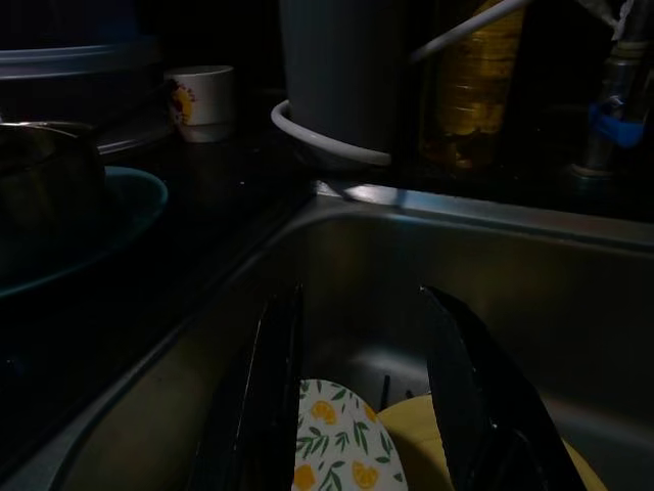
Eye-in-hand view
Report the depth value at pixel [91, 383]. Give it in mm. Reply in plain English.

Pixel [91, 383] lies at roughly 216 mm from the camera.

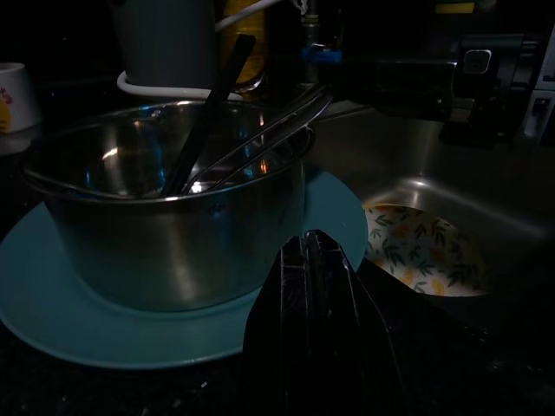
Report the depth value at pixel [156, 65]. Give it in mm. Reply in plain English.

Pixel [156, 65] lies at roughly 394 mm from the camera.

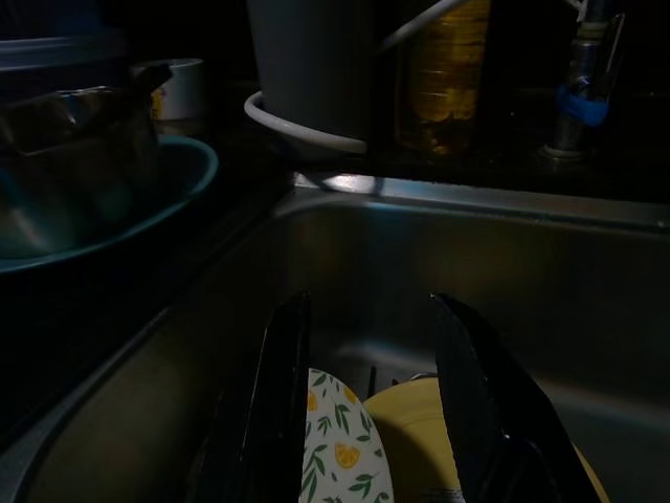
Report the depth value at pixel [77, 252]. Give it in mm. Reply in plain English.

Pixel [77, 252] lies at roughly 259 mm from the camera.

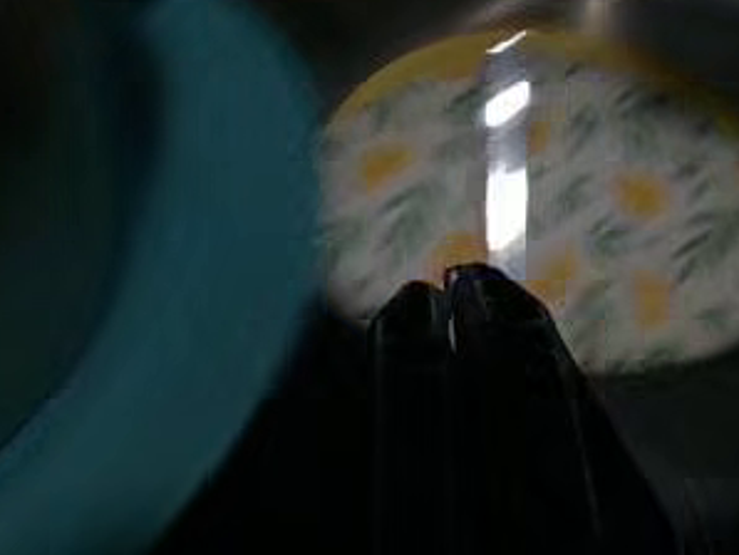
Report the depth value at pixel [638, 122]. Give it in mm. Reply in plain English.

Pixel [638, 122] lies at roughly 390 mm from the camera.

